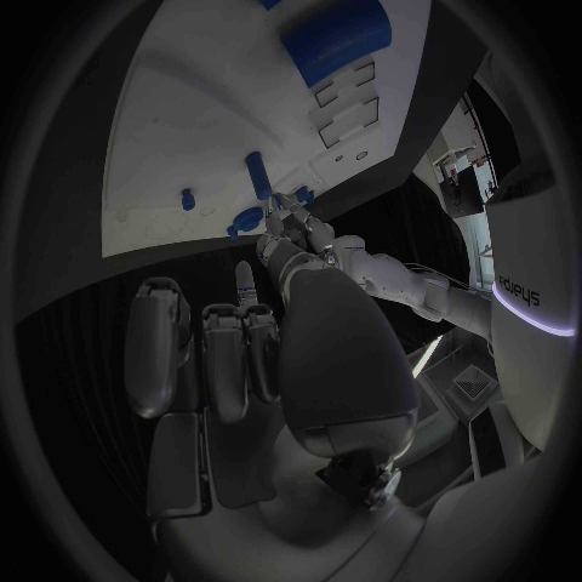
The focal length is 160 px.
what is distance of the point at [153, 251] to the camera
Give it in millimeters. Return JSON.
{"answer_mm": 228}
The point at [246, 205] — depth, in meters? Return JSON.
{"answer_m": 0.253}
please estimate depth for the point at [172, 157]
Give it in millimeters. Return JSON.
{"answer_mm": 90}
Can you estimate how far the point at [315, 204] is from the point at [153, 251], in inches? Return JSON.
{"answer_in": 15.4}
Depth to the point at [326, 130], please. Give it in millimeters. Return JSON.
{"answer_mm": 129}
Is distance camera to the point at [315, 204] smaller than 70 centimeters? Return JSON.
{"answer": true}
